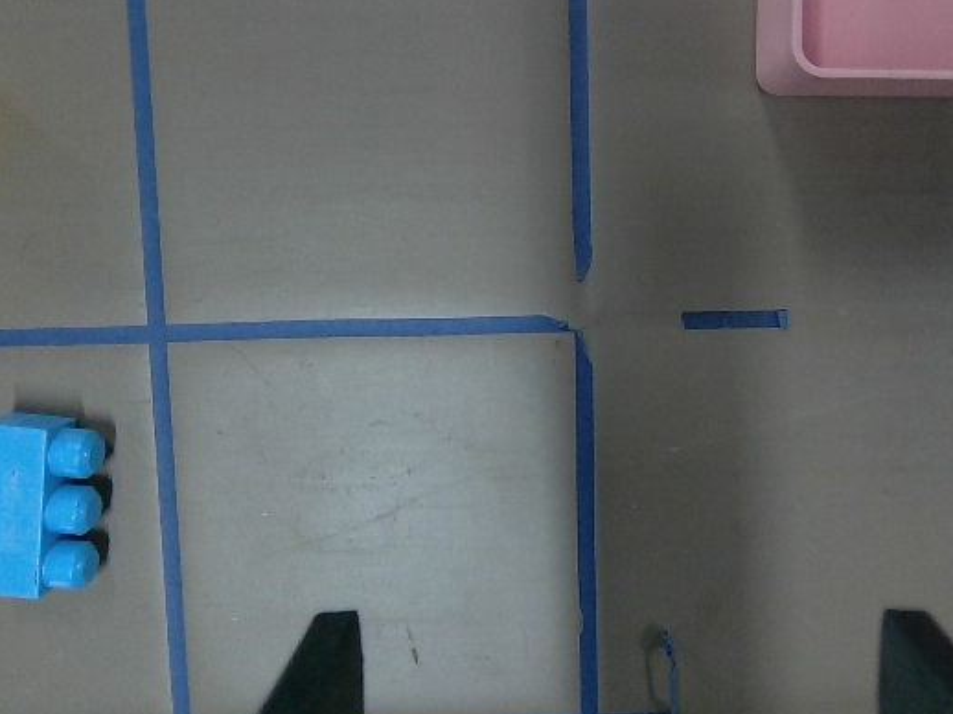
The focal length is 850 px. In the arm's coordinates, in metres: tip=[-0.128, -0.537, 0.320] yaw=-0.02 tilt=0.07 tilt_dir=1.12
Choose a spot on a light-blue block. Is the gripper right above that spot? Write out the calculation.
Light-blue block: at (34, 503)
Going straight down, the gripper lands at: (571, 388)
Gap right in the image: about -0.291 m
Gap up in the image: about -0.053 m
Image right, in the arm's axes = (cos(yaw), sin(yaw)) = (cos(-0.02), sin(-0.02)) = (1.000, -0.020)
Image up, in the arm's axes = (-sin(yaw), cos(yaw)) = (0.020, 1.000)
Move = gap right * image right + gap up * image up = -0.291 * (1.000, -0.020) + (-0.053) * (0.020, 1.000) = (-0.292, -0.047) m
Target = tip + move = (-0.128, -0.537) + (-0.292, -0.047) = (-0.420, -0.584) m
Distance to move = sqrt((-0.292)^2 + (-0.047)^2) = 0.296 m
Lined up (within 0.02 m)? 0.296 >= 0.02, so no
